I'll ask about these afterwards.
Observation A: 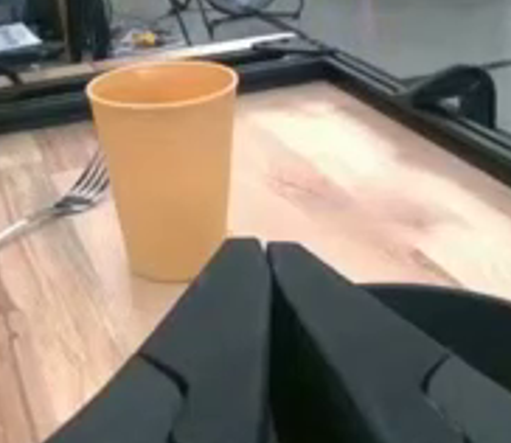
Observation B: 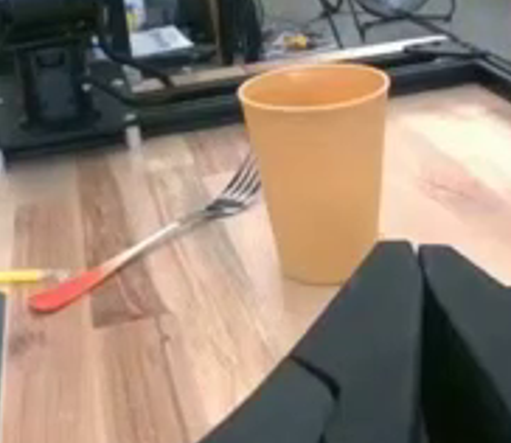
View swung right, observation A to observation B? no
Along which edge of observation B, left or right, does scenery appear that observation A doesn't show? left
